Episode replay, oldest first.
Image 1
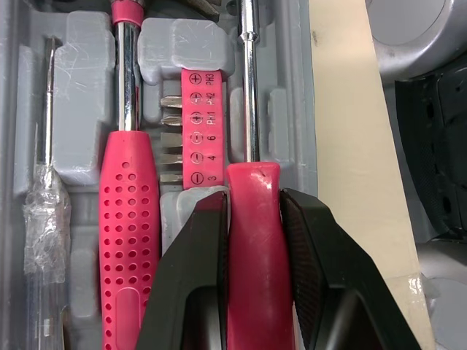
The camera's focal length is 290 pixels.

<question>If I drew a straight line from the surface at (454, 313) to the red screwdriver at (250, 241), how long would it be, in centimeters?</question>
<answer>23.5 centimetres</answer>
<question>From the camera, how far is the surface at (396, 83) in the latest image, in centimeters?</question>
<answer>28.3 centimetres</answer>
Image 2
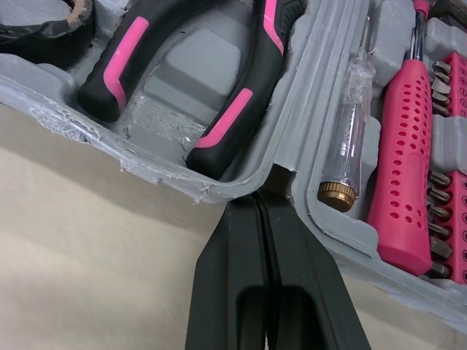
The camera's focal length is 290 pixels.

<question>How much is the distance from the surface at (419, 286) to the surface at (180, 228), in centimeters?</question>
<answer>8.0 centimetres</answer>
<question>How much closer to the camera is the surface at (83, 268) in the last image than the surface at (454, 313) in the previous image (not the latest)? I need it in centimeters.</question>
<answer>13.7 centimetres</answer>
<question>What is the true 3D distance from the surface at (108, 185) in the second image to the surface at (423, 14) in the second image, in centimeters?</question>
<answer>18.3 centimetres</answer>
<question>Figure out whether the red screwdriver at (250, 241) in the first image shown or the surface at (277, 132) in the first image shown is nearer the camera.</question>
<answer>The red screwdriver at (250, 241) in the first image shown</answer>
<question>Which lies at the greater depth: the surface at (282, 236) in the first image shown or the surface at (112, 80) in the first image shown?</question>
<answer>The surface at (112, 80) in the first image shown</answer>
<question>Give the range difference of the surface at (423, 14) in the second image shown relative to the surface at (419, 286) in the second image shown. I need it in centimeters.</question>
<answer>6.4 centimetres</answer>
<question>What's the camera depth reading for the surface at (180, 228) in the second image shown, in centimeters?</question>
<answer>9.7 centimetres</answer>
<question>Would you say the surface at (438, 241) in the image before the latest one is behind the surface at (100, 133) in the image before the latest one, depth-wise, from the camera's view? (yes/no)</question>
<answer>Yes</answer>
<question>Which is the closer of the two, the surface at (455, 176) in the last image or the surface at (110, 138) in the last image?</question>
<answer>The surface at (110, 138) in the last image</answer>
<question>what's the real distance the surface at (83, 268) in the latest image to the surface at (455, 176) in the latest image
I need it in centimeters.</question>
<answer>14.3 centimetres</answer>
